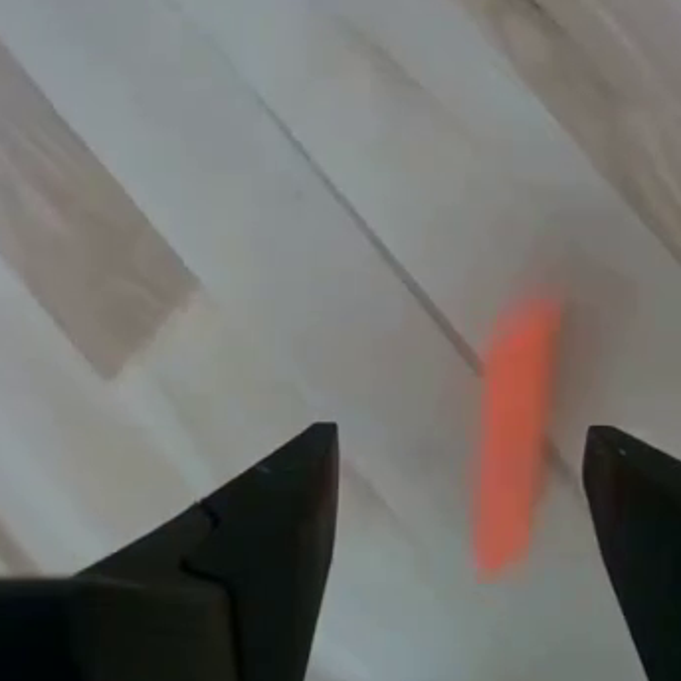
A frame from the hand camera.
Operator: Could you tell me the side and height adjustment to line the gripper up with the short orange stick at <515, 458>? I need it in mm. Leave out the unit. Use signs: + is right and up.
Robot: 15, -21
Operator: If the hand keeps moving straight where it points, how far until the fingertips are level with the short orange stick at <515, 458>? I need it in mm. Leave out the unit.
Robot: 32
